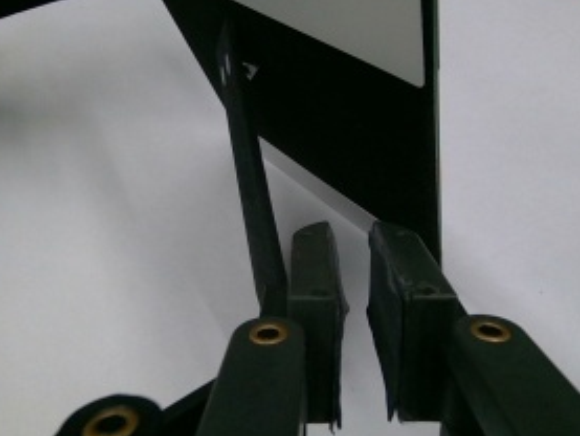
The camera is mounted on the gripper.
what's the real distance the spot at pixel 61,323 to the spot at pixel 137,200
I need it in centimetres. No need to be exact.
roughly 8 centimetres

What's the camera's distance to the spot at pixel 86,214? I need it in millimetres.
roughly 280 millimetres

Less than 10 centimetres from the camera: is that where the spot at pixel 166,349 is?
no

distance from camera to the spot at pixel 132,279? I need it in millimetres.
roughly 245 millimetres

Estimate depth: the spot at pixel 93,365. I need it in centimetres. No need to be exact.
roughly 22 centimetres

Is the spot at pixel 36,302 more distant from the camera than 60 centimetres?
no

